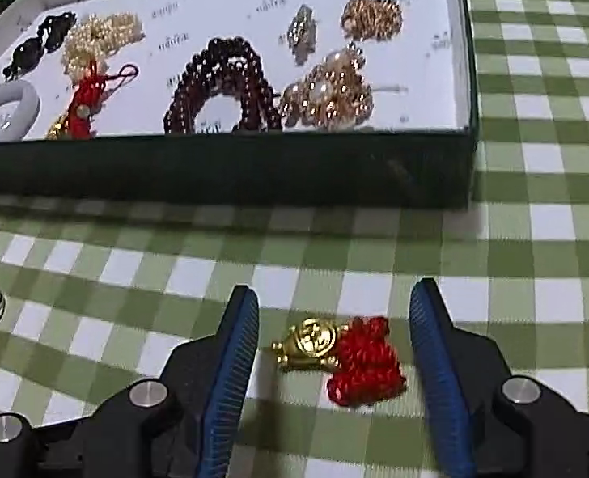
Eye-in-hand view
1. Is it the spot at (46, 196) or the spot at (31, 323) that's closer to the camera?
(A) the spot at (31, 323)
(B) the spot at (46, 196)
(A)
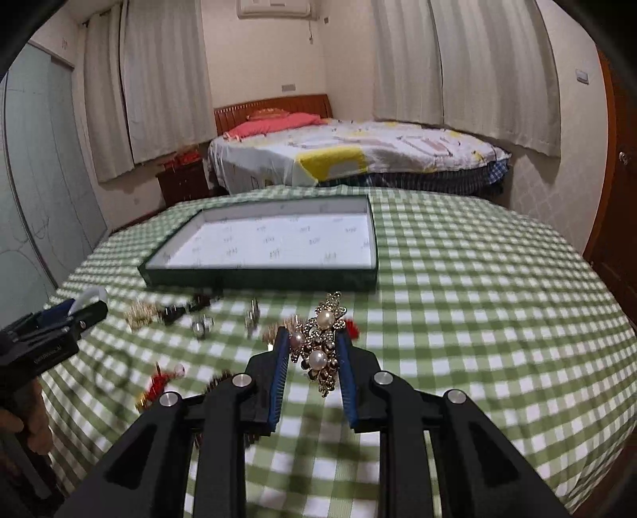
2. Is it the spot at (495, 210) or the spot at (324, 272) that's closer to the camera?
(A) the spot at (495, 210)
(B) the spot at (324, 272)
(B)
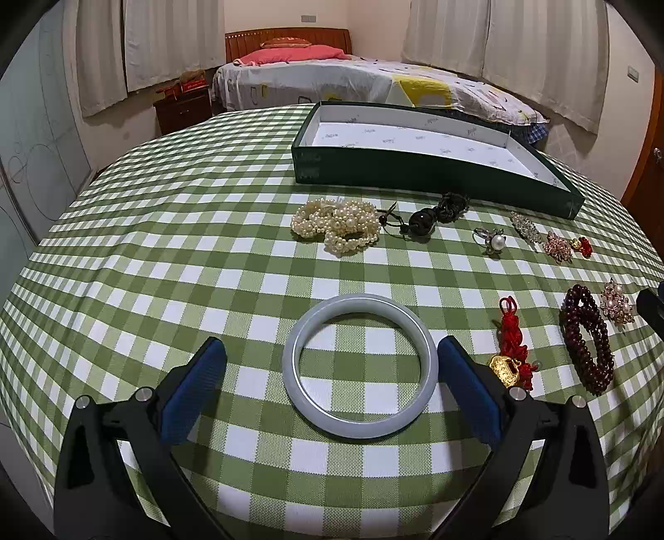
3. Is it the spot at (405, 136) or the spot at (296, 413) that's closer to the camera?
(A) the spot at (405, 136)
(B) the spot at (296, 413)
(B)
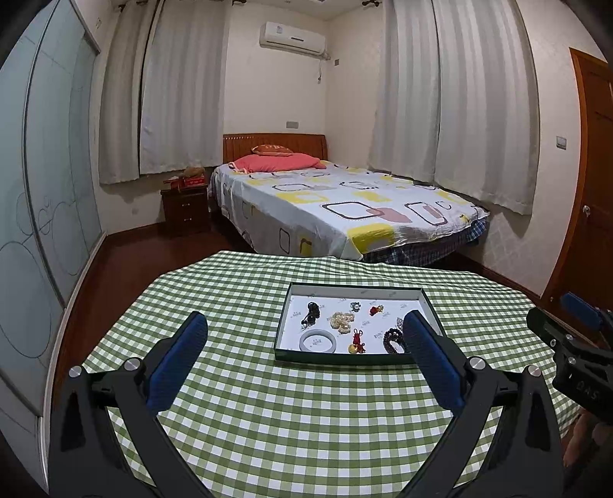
4. Is it the spot at (404, 138) or the spot at (215, 426) that's closer to the camera?
(A) the spot at (404, 138)
(B) the spot at (215, 426)
(B)
